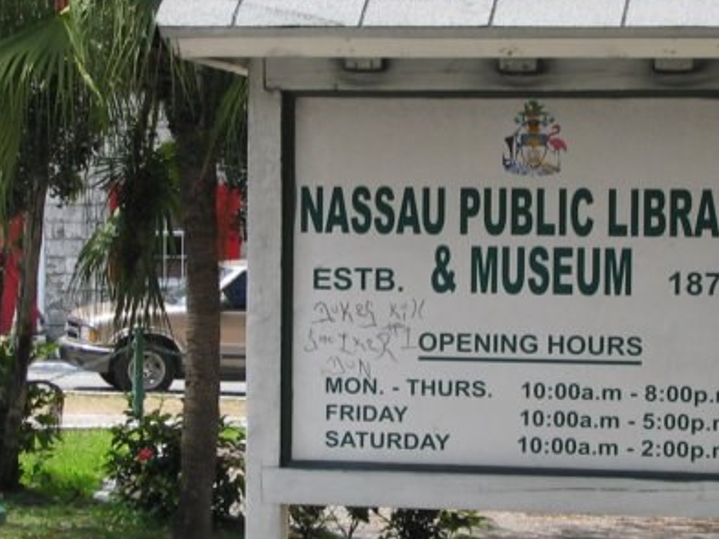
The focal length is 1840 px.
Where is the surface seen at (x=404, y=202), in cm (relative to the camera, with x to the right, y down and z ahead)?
(13, -19, 530)

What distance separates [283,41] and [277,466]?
48.3 inches

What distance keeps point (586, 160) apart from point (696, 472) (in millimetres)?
924

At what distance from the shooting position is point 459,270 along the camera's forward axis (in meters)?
5.24

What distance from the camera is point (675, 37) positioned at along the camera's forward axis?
4720 mm

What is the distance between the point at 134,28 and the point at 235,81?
45.8 inches

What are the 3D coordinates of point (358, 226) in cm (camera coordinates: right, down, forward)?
(0, -12, 533)

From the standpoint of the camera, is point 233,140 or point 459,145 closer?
point 459,145

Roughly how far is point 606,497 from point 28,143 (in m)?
7.33

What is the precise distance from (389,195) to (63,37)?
5.57 metres

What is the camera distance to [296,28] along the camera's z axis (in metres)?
4.99

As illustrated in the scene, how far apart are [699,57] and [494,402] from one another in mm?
1129

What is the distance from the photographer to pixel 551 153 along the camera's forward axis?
5201 mm

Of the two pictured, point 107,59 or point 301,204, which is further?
point 107,59

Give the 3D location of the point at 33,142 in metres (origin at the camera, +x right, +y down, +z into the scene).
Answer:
(-2.03, -0.80, 11.73)

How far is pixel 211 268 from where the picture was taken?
1177 centimetres

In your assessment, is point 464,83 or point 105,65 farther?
point 105,65

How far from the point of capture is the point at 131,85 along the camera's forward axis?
1070 centimetres

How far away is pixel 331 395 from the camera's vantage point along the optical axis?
5339 mm

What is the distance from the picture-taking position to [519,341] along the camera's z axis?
5.21m

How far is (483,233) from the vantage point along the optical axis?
17.2 feet
